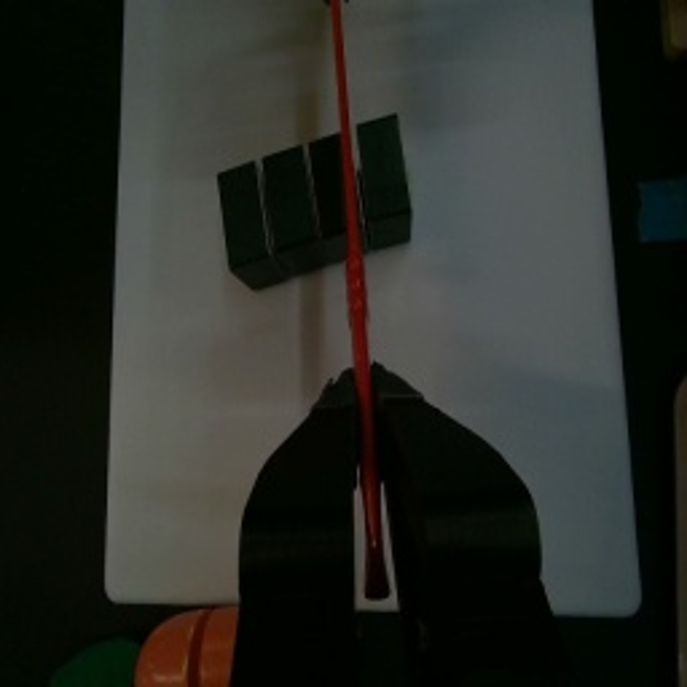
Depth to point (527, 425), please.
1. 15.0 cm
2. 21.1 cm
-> 2. 21.1 cm
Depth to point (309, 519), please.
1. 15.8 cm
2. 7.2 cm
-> 2. 7.2 cm
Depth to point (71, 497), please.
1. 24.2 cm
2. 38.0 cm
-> 1. 24.2 cm
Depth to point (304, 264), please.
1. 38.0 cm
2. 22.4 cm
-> 2. 22.4 cm
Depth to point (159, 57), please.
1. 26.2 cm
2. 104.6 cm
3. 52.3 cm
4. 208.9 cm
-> 1. 26.2 cm
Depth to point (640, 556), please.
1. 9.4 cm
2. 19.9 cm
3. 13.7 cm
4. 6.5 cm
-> 2. 19.9 cm
